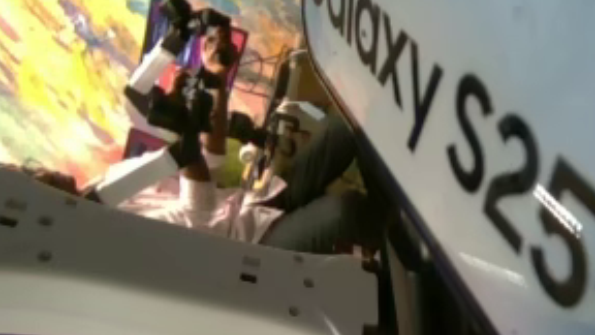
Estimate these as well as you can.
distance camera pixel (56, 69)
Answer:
about 107.7 in
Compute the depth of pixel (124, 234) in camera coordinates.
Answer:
about 12.8 in
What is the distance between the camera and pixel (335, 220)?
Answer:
about 66.4 in
